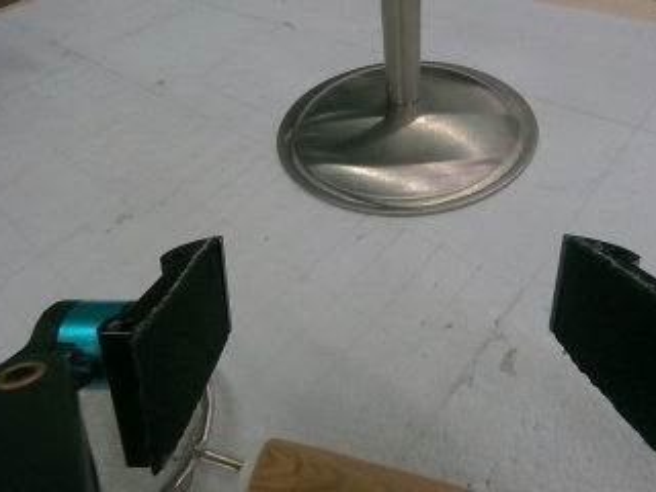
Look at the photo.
Give an estimate of the distance between the point at 417,181 and the handle near 320,468. A rough figure will do.

Approx. 14 cm.

Give an estimate of the distance between the point at 44,331 and the point at 558,308. A rough figure will do.

Approx. 10 cm.

Give an estimate of the distance between the point at 609,234 and the point at 105,372. A rough figure will do.

Approx. 19 cm.

Give an estimate of the distance between the point at 599,158 and the point at 501,128. A rough figure will do.

Approx. 5 cm.

what's the gap in depth from the handle near 320,468 to the point at 599,158
A rough figure will do.

Approx. 8 cm.

Which sits in front relative to the camera, the point at 501,128 or the point at 44,331?

The point at 44,331.

Give me the range from the camera to the point at 105,372. A rough figure will do.

Approx. 7 cm.

how far away is the point at 609,234 from the camera in this shot
A rough figure will do.

Approx. 18 cm.

